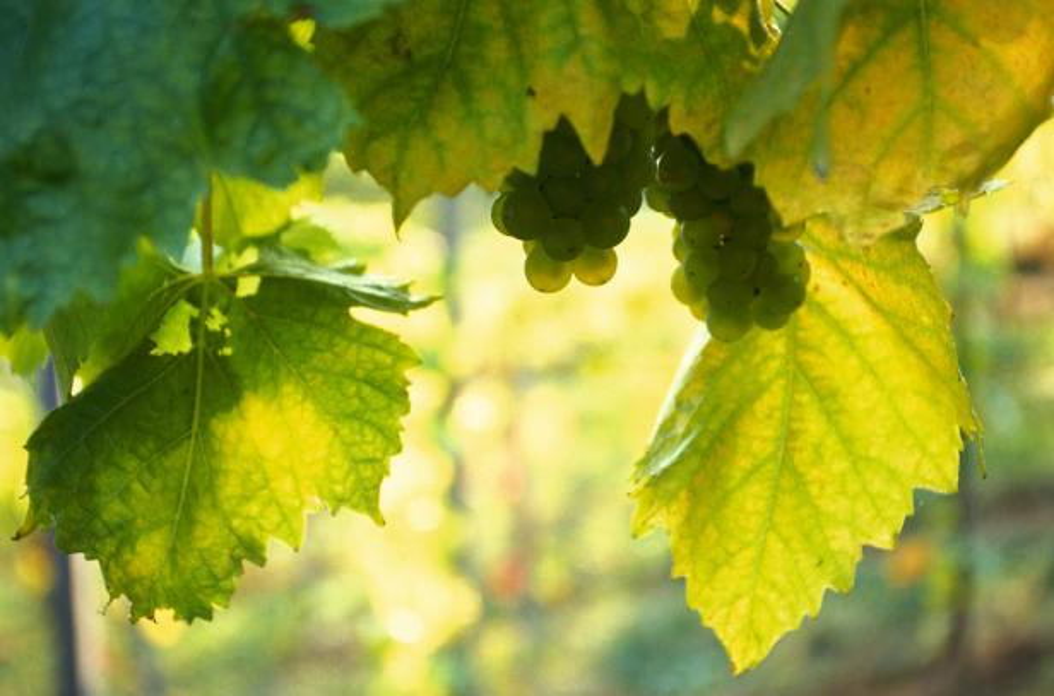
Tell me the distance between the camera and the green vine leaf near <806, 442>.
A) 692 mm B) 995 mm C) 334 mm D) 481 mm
A
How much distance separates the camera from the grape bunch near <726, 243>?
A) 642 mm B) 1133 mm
A
